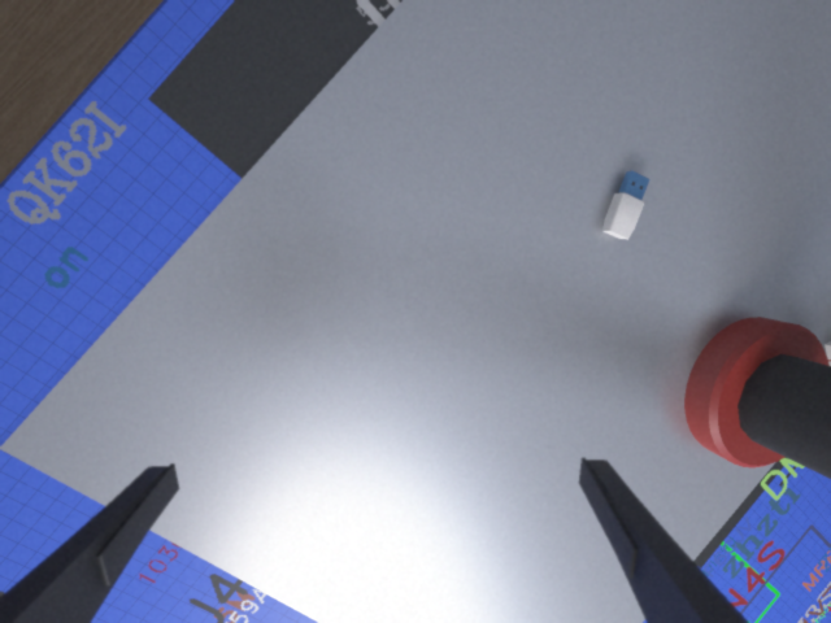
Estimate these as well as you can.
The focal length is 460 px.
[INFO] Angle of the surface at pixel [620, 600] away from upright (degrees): 90
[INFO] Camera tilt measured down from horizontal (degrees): 72
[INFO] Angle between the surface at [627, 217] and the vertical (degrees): 90
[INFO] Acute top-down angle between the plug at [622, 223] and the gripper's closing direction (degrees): 69
